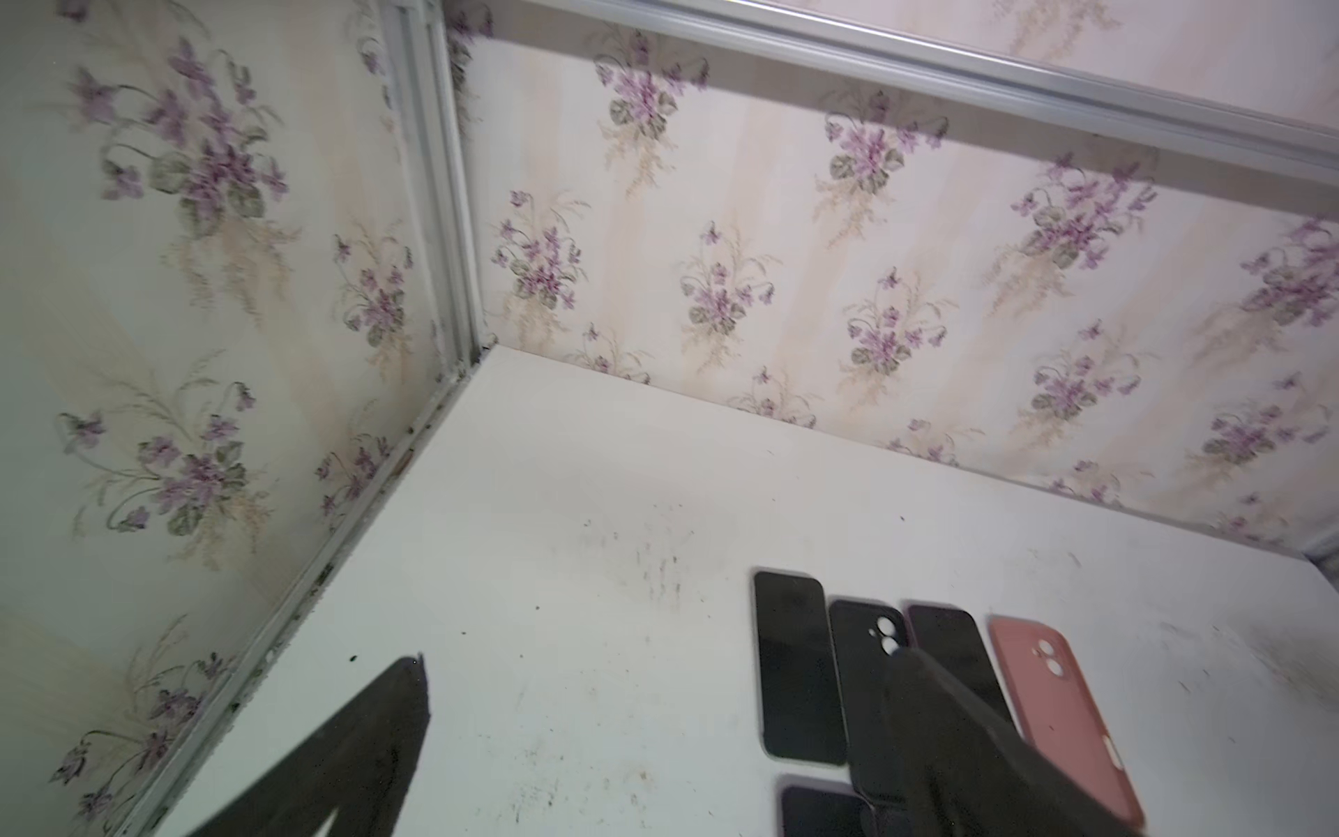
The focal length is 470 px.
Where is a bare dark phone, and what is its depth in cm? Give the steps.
Location: (797, 672)
Endpoints: (759, 670), (834, 666)
Apparent size = sqrt((834 - 759)**2 + (670 - 666)**2) = 75 px
Physical size ~ 6.9 cm
Depth = focal length * physical size / apparent size = 470 * 6.9 / 75 = 43.2 cm
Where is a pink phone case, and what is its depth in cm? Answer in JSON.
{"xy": [1057, 713], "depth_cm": 42.8}
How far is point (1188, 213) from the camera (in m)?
0.455
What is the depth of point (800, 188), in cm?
50.7
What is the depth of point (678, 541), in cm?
48.6
